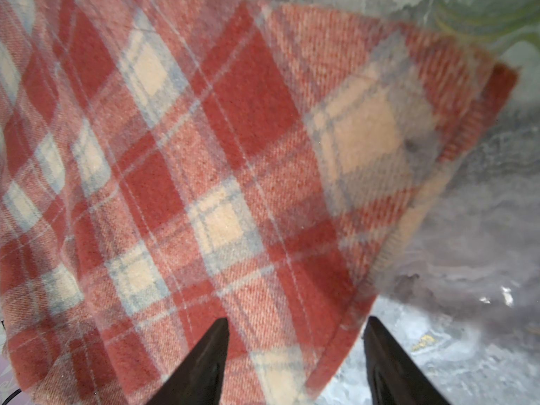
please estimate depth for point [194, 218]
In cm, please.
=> I'd say 14.6 centimetres.
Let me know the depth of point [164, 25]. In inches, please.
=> Approximately 4.7 inches.
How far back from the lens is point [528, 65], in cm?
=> Close to 6.3 centimetres.
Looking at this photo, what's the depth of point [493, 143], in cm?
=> The depth is 7.2 centimetres.
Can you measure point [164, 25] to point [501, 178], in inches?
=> About 6.1 inches.
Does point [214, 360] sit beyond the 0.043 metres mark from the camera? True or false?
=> true
